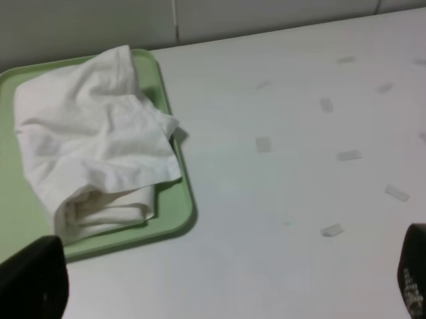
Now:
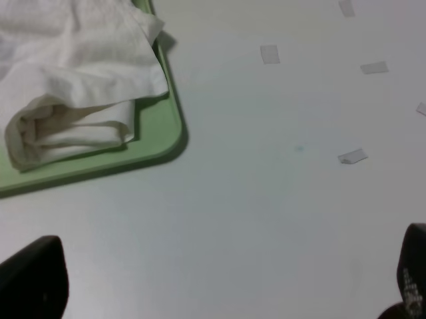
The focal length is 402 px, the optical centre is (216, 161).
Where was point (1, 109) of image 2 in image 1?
[52, 196]
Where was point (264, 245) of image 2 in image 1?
[260, 307]
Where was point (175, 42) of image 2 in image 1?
[188, 135]
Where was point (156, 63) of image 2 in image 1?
[172, 154]
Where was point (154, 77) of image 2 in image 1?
[170, 165]
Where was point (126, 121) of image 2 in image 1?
[148, 203]
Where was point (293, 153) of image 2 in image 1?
[284, 228]
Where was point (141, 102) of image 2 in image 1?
[159, 185]
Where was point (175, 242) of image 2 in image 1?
[187, 304]
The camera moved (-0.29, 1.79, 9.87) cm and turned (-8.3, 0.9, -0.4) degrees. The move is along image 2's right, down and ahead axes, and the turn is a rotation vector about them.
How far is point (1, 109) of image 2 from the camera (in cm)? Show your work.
In image 1: (52, 196)
Lens distortion: small
Without the rotation = (52, 196) rotated by (8.3, -0.9, 0.4) degrees = (45, 137)
Disparity in x = 45 - 1 = 44 px
Pixels from centre = 45 - 216 = -171 px
Depth = (focal length * move right - pixels from centre * move ahead) / disparity = (402 * (-0.29) - (-171) * 9.87) / 44 = (-116.58 - (-1687.77)) / 44 = 1571.19 / 44 = 35.7 cm
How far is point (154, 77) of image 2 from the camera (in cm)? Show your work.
In image 1: (170, 165)
Lens distortion: small
Without the rotation = (170, 165) rotated by (8.3, -0.9, 0.4) degrees = (163, 106)
Disparity in y = 106 - 77 = 29 px
Pixels from centre = 106 - 161 = -55 px
Depth = (focal length * move down - pixels from centre * move ahead) / disparity = (402 * 1.79 - (-55) * 9.87) / 29 = (719.58 - (-542.85)) / 29 = 1262.43 / 29 = 43.5 cm
